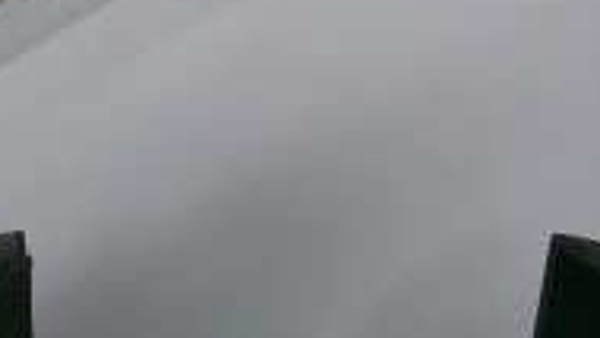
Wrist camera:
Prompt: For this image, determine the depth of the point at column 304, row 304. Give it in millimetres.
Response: About 148mm

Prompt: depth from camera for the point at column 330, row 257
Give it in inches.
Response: About 6in

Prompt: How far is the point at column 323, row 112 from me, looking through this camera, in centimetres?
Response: About 17cm

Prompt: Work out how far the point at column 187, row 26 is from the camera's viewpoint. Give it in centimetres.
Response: About 19cm

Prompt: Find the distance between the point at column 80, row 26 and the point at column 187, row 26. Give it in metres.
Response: About 0.03m

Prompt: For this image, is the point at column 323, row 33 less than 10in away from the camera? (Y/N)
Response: Y

